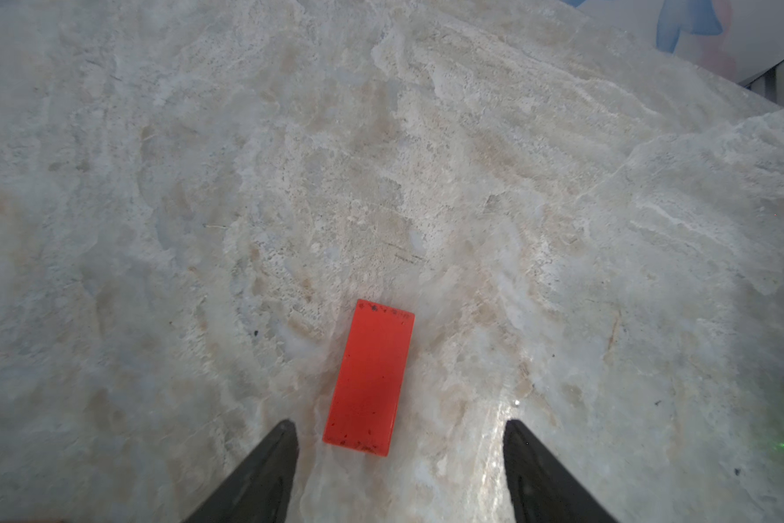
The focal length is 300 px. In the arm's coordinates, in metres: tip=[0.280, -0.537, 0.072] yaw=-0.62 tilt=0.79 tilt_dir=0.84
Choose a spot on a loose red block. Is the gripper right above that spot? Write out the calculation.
Loose red block: at (370, 379)
Where the gripper would land: (392, 411)
Offset right in the image: about -0.011 m
Offset up in the image: about 0.013 m
Image right, in the arm's axes = (cos(yaw), sin(yaw)) = (cos(-0.62), sin(-0.62)) = (0.814, -0.581)
Image up, in the arm's axes = (-sin(yaw), cos(yaw)) = (0.581, 0.814)
Move = offset right * image right + offset up * image up = -0.011 * (0.814, -0.581) + 0.013 * (0.581, 0.814) = (-0.001, 0.017) m
Goal = tip + move = (0.280, -0.537) + (-0.001, 0.017) = (0.279, -0.520) m
Length of the move = sqrt((-0.001)^2 + 0.017^2) = 0.017 m
Lined up (within 0.02 m)? 0.017 < 0.02, so yes
